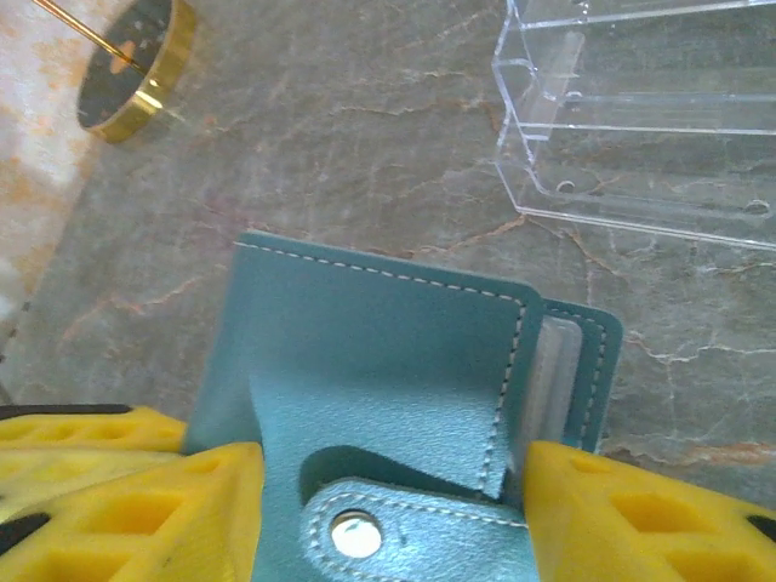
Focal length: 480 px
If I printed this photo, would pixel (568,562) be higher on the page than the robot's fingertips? No.
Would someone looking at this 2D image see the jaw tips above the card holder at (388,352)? No.
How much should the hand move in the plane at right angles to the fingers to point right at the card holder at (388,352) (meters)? I'd say 0.001 m to the left and 0.024 m up.
